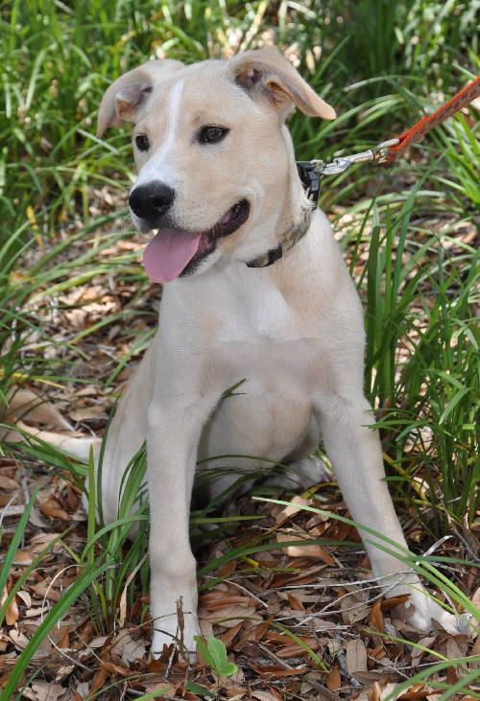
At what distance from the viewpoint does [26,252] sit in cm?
507

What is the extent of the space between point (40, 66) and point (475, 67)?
262cm

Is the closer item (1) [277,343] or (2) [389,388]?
(1) [277,343]

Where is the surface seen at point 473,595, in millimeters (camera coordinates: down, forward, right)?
(737, 2795, 701)

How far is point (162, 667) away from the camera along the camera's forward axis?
257 centimetres

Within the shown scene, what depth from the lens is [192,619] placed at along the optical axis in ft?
8.91

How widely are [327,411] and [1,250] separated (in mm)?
2128

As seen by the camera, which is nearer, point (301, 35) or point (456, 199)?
point (456, 199)

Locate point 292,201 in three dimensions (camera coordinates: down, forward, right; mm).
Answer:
(-432, 2703, 152)

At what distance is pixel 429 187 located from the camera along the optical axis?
201 inches

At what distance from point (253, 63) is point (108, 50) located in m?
3.40

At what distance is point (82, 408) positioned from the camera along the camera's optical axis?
4148 millimetres

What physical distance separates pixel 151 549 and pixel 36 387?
176 cm

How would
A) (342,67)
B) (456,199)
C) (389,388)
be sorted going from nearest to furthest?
1. (389,388)
2. (456,199)
3. (342,67)

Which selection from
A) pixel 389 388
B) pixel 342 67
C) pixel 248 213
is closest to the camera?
pixel 248 213

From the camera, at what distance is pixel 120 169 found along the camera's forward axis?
206 inches

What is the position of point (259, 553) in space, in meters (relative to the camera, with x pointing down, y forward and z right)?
(0.70, 3.19, 0.07)

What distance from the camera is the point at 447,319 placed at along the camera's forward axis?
116 inches

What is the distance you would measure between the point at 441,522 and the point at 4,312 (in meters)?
2.02

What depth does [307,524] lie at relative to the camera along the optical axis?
10.8 feet

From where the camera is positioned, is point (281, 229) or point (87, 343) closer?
point (281, 229)

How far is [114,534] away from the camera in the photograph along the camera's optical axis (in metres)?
2.75

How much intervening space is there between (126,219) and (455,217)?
2.49 m
